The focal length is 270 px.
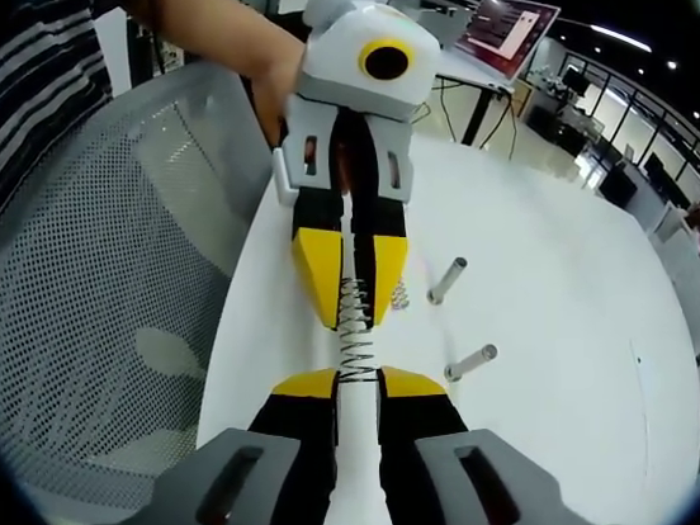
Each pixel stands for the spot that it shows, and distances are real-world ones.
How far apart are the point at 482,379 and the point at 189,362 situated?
262 millimetres

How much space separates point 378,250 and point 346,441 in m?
0.138

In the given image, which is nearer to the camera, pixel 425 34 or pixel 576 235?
pixel 425 34

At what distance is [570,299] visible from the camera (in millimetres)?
275

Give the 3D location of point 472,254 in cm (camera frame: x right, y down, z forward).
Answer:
(14.5, -0.9, 29.6)

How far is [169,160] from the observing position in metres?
0.196

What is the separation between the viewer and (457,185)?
38.6cm

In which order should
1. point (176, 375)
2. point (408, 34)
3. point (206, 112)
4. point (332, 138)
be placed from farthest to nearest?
point (206, 112) → point (176, 375) → point (332, 138) → point (408, 34)

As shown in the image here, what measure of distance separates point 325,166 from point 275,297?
5.27 inches

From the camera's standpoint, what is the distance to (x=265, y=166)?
13.31 inches

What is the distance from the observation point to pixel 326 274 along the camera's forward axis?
0.410ft

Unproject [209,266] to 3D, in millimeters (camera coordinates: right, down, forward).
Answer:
(-140, 5, 243)

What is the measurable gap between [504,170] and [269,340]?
1.727ft

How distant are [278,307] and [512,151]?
3.429 metres

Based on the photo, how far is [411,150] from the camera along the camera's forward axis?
1.432 ft

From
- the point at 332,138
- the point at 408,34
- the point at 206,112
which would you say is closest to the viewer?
the point at 408,34

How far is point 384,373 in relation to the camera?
0.103 m

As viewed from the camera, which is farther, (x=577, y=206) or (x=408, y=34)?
(x=577, y=206)

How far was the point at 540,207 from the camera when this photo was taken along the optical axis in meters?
0.405

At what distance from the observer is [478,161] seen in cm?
46.4

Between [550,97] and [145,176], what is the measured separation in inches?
210.06

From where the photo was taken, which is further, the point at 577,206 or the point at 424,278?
the point at 577,206

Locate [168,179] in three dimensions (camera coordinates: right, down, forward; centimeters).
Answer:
(-16.7, -7.5, 19.7)
